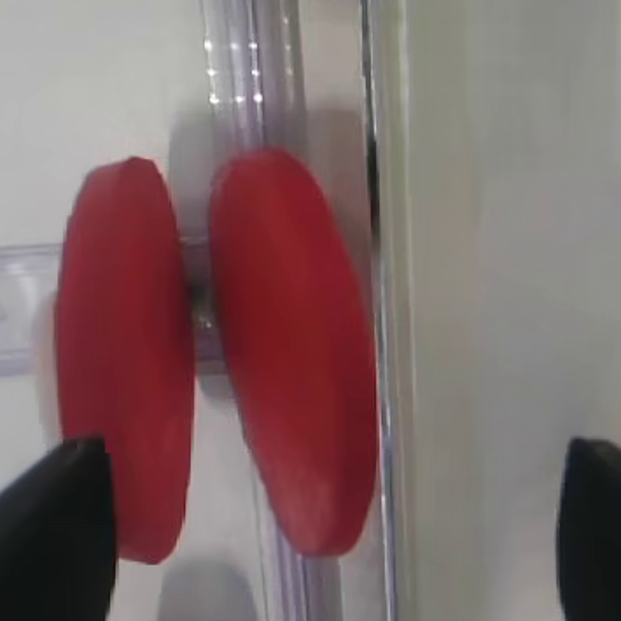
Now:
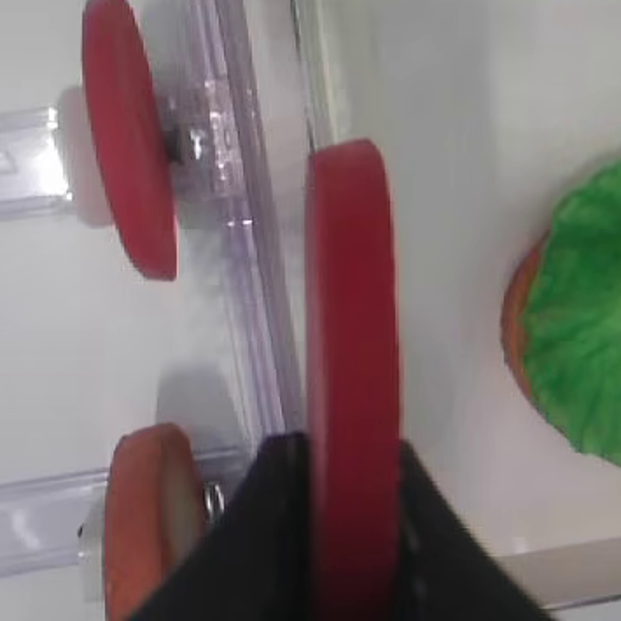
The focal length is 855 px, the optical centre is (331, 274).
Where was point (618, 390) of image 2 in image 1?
out of view
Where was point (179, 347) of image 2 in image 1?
[191, 536]
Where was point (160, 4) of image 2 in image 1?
[197, 116]
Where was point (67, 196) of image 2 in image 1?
hidden
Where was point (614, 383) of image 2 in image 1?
out of view
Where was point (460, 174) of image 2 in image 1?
[570, 357]
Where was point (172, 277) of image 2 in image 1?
[176, 549]
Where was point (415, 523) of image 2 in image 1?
on the gripper
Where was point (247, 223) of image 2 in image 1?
hidden
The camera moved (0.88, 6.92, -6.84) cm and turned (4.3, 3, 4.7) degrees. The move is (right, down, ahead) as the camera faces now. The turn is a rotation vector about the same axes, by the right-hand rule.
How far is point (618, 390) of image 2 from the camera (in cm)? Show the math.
Same point in image 1: out of view, so can't triangulate
Estimated depth ≈ 29.8 cm
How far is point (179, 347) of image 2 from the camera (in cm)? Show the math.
Same point in image 1: (191, 536)
Lens distortion: small
Without the rotation = (191, 536) rotated by (-4.3, -3, -4.7) degrees = (166, 624)
Parallax in y = 624 − 347 = 277 px
Pixels from centre = 624 − 274 = 350 px
Depth = (focal length × move down − pixels from centre × move ahead) / parallax = (855 × 6.92 − 350 × (-6.84)) / 277 = (5916.6 − (-2394)) / 277 = 8310.6 / 277 = 30.0 cm
